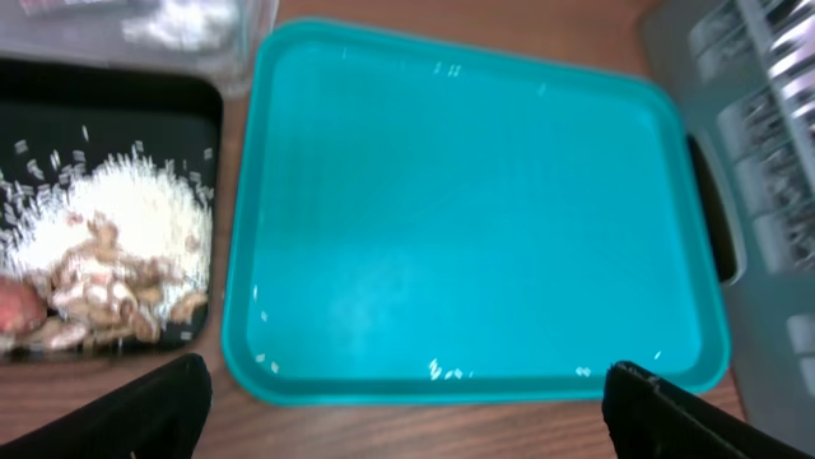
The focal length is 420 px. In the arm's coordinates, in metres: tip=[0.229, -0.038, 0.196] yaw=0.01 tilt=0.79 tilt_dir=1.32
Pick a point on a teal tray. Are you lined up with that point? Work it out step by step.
Teal tray: pixel (471, 253)
Spot straight below the gripper: (331, 363)
Gap right in the picture ≈ 0.107 m
Gap up in the picture ≈ 0.087 m
Picture right, in the arm's axes = (cos(yaw), sin(yaw)) = (cos(0.01), sin(0.01)) = (1.000, 0.010)
Picture up, in the arm's axes = (-sin(yaw), cos(yaw)) = (-0.010, 1.000)
Move = gap right × picture right + gap up × picture up = 0.107 × (1.000, 0.010) + 0.087 × (-0.010, 1.000) = (0.106, 0.088) m
Target = tip + move = (0.229, -0.038) + (0.106, 0.088) = (0.335, 0.050) m
Distance to move = √(0.106² + 0.088²) = 0.138 m
Lined up (within 0.02 m)? 0.138 ≥ 0.02, so no
